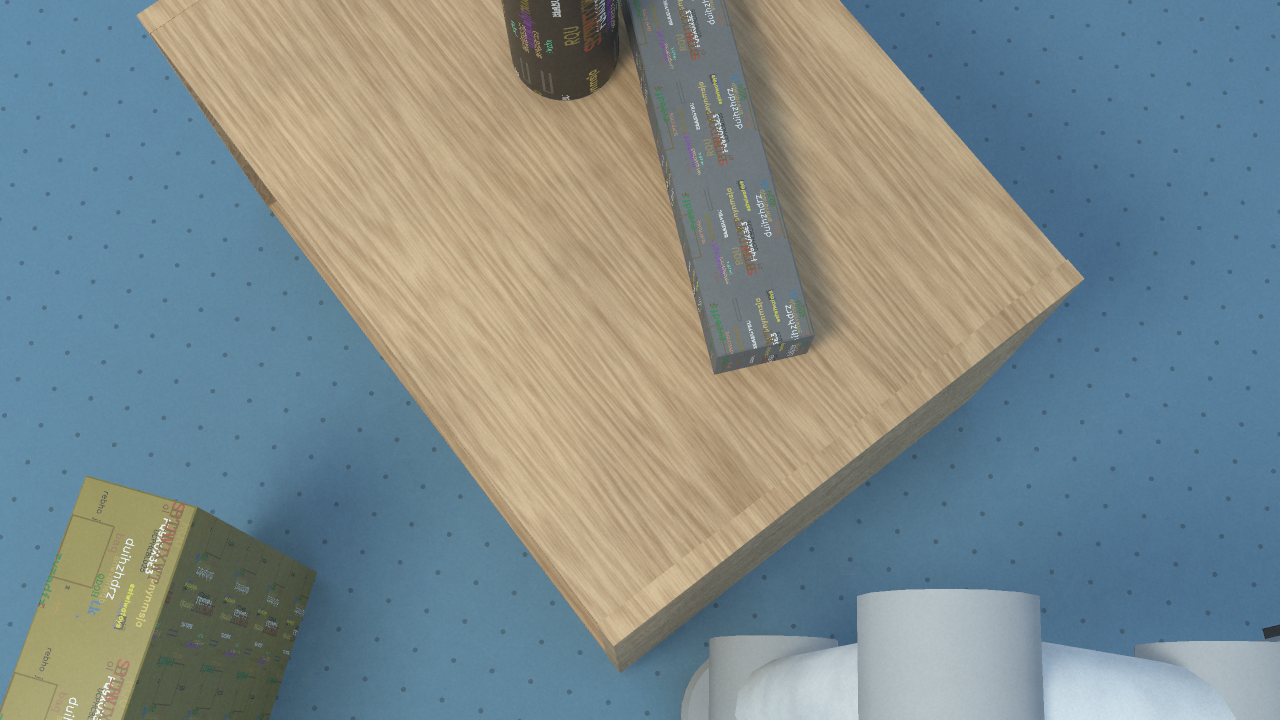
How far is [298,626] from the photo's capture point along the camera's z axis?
981 mm

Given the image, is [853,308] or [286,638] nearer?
[853,308]

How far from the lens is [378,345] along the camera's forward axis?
1.014 meters

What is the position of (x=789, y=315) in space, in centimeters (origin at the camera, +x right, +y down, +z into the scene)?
(6.7, -2.0, 71.4)

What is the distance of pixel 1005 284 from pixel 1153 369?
315mm

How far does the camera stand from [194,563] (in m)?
0.740

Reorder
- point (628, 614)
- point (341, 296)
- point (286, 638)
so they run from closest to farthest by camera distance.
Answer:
point (628, 614), point (286, 638), point (341, 296)

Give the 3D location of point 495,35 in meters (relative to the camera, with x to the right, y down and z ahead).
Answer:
(-0.072, -0.161, 0.785)

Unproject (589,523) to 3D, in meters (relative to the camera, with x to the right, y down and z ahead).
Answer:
(-0.023, 0.075, 0.728)

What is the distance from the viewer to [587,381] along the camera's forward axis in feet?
2.439

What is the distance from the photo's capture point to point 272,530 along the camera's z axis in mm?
998

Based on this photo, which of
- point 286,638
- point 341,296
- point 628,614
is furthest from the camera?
point 341,296

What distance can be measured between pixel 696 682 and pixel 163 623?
34.3 centimetres

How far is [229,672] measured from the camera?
85.1 centimetres

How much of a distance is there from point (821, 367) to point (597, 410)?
10.7 centimetres

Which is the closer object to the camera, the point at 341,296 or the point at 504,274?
the point at 504,274

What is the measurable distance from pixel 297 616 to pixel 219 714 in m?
0.123

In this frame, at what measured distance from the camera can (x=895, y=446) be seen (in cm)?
89.2

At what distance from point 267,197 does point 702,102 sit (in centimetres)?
39.3

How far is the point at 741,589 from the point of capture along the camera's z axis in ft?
3.247

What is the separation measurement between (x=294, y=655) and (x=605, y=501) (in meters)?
0.340

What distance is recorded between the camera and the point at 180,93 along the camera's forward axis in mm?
1068

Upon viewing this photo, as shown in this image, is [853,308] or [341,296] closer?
[853,308]
